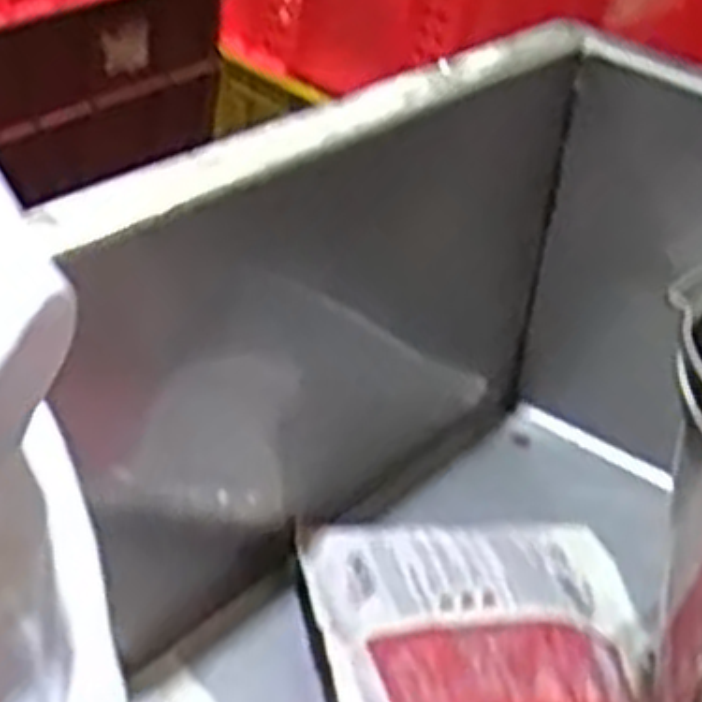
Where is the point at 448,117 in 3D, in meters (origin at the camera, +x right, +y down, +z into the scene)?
(0.057, -0.137, 0.784)

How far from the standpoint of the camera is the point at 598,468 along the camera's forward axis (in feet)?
2.533

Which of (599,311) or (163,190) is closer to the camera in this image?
(163,190)

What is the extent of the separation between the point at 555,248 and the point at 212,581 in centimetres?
26.7

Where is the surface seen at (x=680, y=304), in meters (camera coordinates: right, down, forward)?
(0.133, -0.019, 0.540)

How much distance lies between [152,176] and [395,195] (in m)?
0.344

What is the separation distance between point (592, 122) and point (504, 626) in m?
0.271

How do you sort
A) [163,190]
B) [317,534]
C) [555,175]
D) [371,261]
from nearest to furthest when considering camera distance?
[163,190], [317,534], [555,175], [371,261]

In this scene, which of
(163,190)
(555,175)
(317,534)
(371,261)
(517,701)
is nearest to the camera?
(163,190)

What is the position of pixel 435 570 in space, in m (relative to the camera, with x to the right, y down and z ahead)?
(0.040, 0.101, 0.646)

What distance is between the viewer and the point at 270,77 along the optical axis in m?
1.284

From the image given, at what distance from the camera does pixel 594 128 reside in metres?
0.719

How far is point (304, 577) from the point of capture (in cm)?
64.9

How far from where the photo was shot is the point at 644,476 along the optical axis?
764 mm

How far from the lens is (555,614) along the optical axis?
64.4 centimetres

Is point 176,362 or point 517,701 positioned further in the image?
point 176,362

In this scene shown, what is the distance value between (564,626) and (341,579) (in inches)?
4.11

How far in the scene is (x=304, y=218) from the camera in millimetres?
854

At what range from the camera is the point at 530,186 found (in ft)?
2.503

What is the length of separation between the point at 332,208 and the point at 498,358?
0.141 metres

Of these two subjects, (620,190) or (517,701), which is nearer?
(517,701)

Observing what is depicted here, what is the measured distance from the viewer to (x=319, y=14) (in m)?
1.229

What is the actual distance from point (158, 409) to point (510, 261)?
0.230 meters
